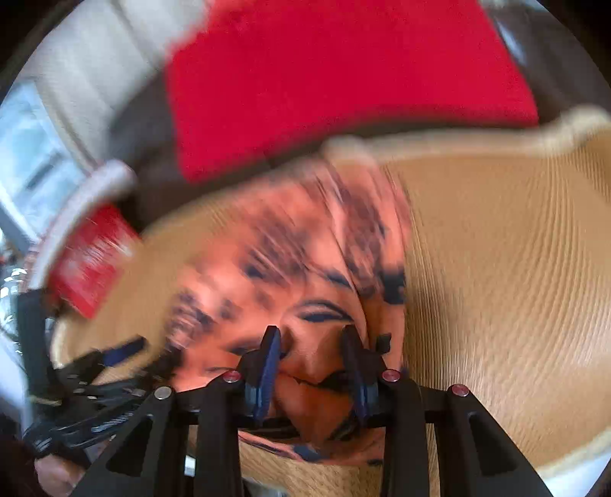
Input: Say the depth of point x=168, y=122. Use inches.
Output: 18.5 inches
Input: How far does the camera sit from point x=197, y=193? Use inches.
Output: 20.9 inches
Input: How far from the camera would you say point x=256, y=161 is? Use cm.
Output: 46.1 centimeters
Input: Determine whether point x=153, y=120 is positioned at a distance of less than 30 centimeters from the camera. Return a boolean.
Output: false
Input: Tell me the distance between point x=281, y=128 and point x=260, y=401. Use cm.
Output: 47.5 centimeters
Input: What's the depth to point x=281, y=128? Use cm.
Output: 41.1 centimeters
